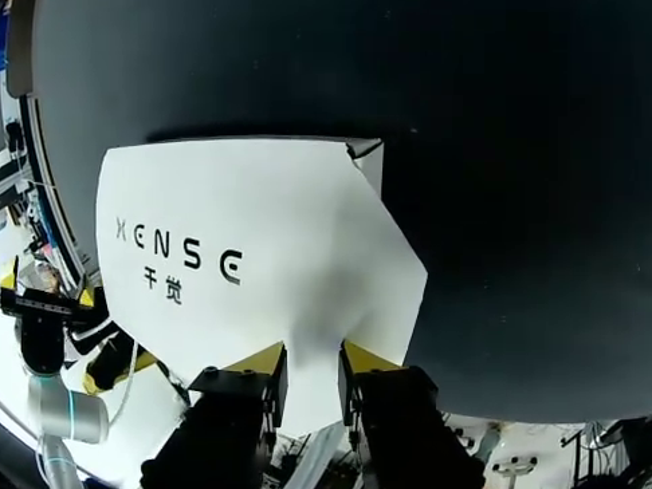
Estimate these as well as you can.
range to the spot at (557, 197): 9.7 centimetres
depth reading for the spot at (506, 429): 120.4 centimetres
the spot at (277, 38) range from camera: 11.7 centimetres
measured depth of the spot at (420, 324): 16.3 centimetres
the spot at (541, 295) observed depth: 12.0 centimetres
the spot at (227, 298) z distance from camera: 12.5 centimetres
